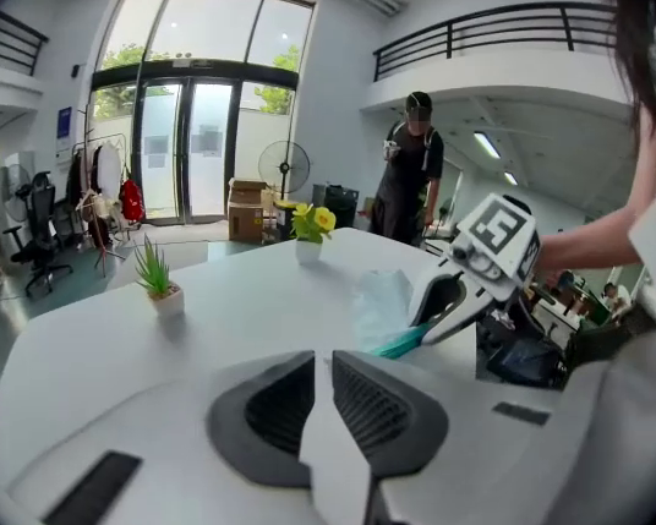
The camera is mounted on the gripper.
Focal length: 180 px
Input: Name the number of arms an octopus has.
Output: Eight arms
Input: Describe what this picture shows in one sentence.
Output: A gripper's view of a white table with two small potted plants and a second gripper holding something pale blue-green, while a person in dark clothes stands beyond the table in a bright, high-ceilinged room.
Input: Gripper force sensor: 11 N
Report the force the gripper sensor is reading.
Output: 11 N
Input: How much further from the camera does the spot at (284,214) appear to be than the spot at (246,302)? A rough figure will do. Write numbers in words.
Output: two hundred twenty-two centimetres
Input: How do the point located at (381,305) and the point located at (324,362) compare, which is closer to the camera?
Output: the point located at (324,362)
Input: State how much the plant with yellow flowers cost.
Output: Can't tell from the photo.
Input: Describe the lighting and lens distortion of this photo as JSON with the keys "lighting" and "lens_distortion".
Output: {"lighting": "bright daylight from large windows, plus ceiling lights", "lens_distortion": "strong wide-angle curvature"}
